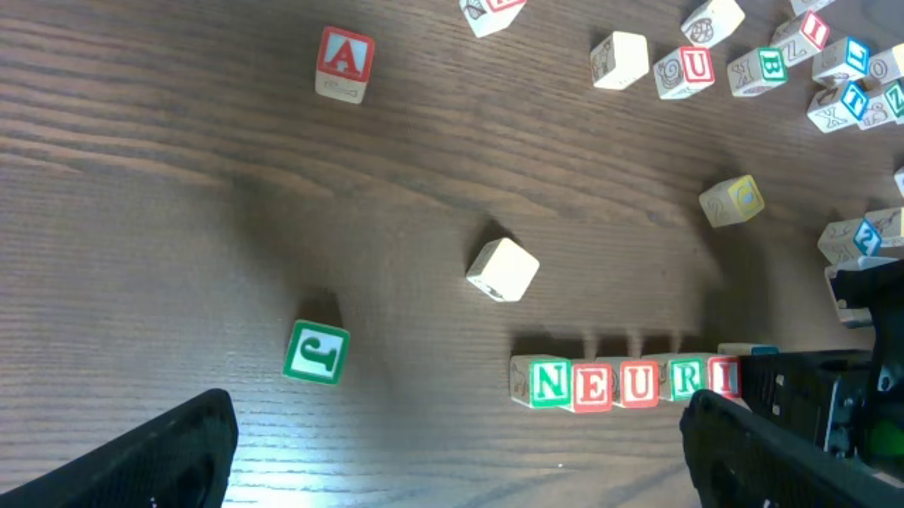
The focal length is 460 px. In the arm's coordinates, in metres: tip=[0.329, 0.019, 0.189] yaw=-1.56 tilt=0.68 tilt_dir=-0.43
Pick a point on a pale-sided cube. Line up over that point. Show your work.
Pale-sided cube: pixel (619, 57)
Where the gripper would land: (347, 353)
Gap right in the picture ≈ 0.181 m
Gap up in the picture ≈ 0.212 m
Picture right, in the arm's axes = (cos(yaw), sin(yaw)) = (cos(-1.56), sin(-1.56)) = (0.011, -1.000)
Picture up, in the arm's axes = (-sin(yaw), cos(yaw)) = (1.000, 0.011)
Move = gap right * picture right + gap up * picture up = 0.181 * (0.011, -1.000) + 0.212 * (1.000, 0.011) = (0.214, -0.179) m
Target = tip + move = (0.329, 0.019) + (0.214, -0.179) = (0.543, -0.160) m
Length of the move = sqrt(0.214^2 + (-0.179)^2) = 0.279 m
Lined up to begin with (within 0.02 m)? 0.279 >= 0.02, so no
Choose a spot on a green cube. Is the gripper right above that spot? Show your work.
Green cube: pixel (318, 346)
Where the gripper would land: (347, 353)
Gap right in the picture ≈ -0.019 m
Gap up in the picture ≈ 0.006 m
Picture right, in the arm's axes = (cos(yaw), sin(yaw)) = (cos(-1.56), sin(-1.56)) = (0.011, -1.000)
Picture up, in the arm's axes = (-sin(yaw), cos(yaw)) = (1.000, 0.011)
Move = gap right * picture right + gap up * picture up = -0.019 * (0.011, -1.000) + 0.006 * (1.000, 0.011) = (0.006, 0.019) m
Target = tip + move = (0.329, 0.019) + (0.006, 0.019) = (0.335, 0.038) m
Length of the move = sqrt(0.006^2 + 0.019^2) = 0.01992 m
Lined up (within 0.02 m)? 0.01992 < 0.02, so yes
